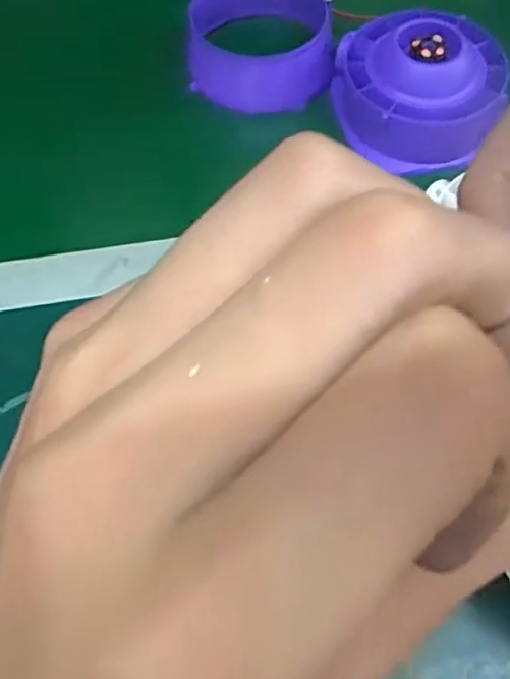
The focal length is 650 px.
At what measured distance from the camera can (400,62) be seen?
47.1 cm

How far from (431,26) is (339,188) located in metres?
0.455

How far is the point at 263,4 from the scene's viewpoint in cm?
50.5

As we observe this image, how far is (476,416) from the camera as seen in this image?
0.069 m

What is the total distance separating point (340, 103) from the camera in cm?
52.1

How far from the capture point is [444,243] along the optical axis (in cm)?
7.9

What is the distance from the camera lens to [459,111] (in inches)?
18.22

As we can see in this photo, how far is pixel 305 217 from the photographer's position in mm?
87

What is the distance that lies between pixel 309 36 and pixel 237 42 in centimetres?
6.0

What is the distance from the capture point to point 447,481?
68mm

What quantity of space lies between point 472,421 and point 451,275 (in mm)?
20

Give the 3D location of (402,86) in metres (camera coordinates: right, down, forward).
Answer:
(0.114, -0.194, 0.470)

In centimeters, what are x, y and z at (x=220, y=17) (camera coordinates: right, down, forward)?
(-2.5, -25.5, 50.2)

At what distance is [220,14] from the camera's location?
19.79 inches

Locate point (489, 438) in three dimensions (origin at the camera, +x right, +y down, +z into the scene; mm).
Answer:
(26, 11, 69)
